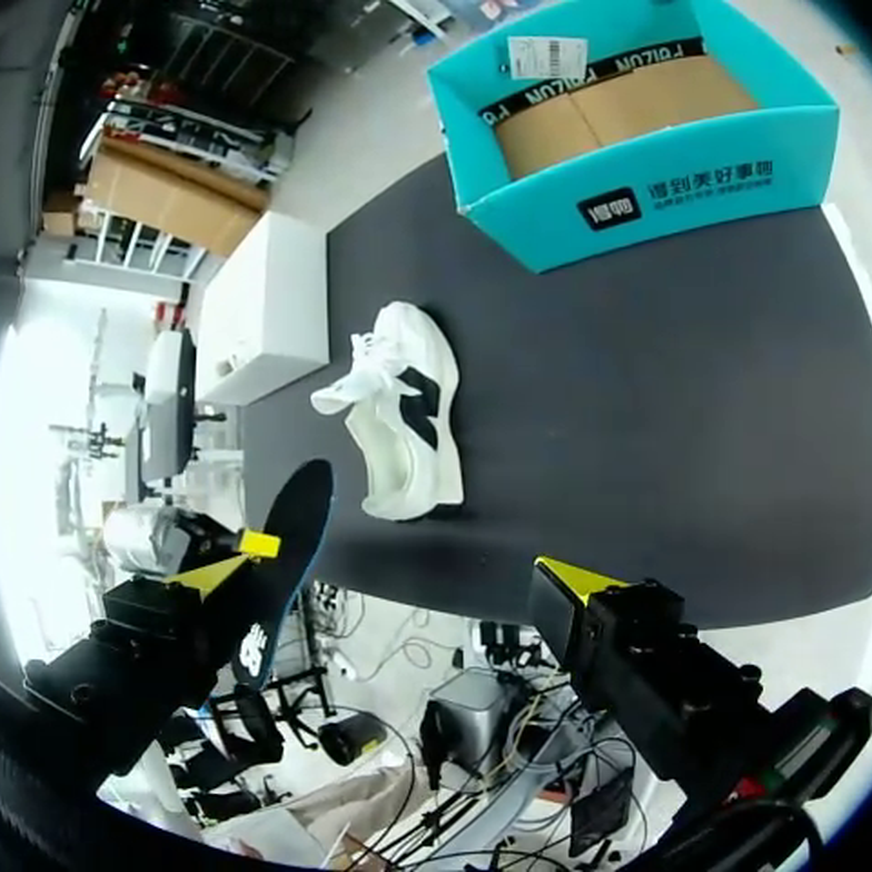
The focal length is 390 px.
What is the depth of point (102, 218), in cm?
300.2
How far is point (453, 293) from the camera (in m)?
0.502
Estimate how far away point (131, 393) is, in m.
3.248
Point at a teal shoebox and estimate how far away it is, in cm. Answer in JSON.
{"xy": [582, 158], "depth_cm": 21.9}
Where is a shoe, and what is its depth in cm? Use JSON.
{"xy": [400, 386], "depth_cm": 45.1}
